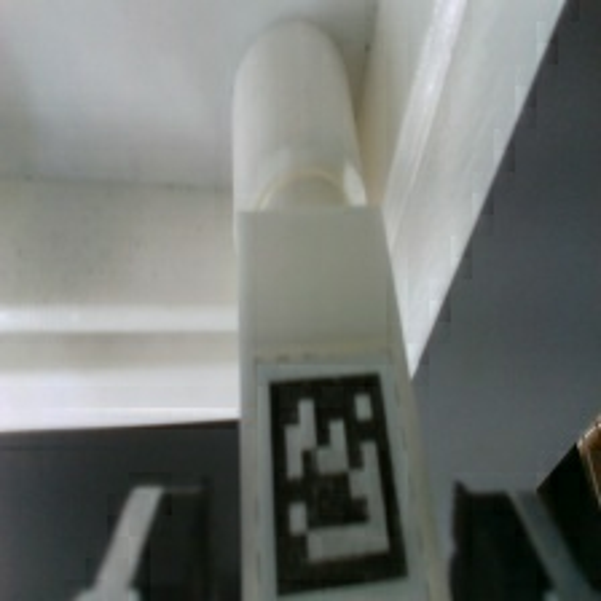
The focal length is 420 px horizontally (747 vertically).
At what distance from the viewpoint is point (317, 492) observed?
70mm

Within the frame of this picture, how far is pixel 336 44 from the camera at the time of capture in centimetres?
11.2

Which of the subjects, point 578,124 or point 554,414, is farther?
point 554,414

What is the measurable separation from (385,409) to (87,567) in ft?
0.913

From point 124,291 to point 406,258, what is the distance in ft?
0.253

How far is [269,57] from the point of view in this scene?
105 millimetres

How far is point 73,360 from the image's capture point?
0.121m

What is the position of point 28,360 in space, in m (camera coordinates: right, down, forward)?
(-0.077, 0.010, 0.119)

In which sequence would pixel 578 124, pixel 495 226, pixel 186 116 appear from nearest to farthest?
pixel 186 116, pixel 578 124, pixel 495 226

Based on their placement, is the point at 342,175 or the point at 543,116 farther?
the point at 543,116

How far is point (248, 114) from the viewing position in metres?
0.104

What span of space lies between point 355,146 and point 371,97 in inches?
0.55

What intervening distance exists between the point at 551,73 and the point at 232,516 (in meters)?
0.220

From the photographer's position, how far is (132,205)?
4.92 inches

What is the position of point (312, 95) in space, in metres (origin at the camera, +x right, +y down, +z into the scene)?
(0.002, -0.027, 0.101)

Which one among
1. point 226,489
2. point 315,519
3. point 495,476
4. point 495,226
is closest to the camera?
point 315,519

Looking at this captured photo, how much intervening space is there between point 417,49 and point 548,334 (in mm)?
153

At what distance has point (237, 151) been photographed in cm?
10.6

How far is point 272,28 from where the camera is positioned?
10.7cm

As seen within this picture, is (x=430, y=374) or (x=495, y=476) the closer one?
(x=430, y=374)

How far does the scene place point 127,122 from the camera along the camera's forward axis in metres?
0.117

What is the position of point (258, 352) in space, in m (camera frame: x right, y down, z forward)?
(-0.008, 0.006, 0.078)

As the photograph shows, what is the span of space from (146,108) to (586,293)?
0.186 m
